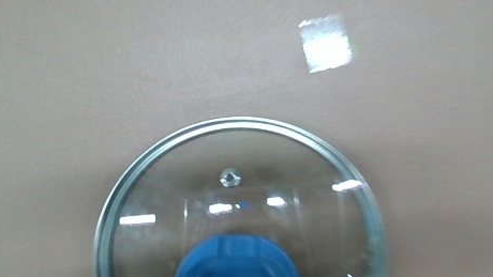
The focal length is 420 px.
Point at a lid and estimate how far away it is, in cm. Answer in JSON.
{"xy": [241, 239], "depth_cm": 20.9}
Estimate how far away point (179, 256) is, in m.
0.246
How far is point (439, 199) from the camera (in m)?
0.254
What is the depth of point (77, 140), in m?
0.241
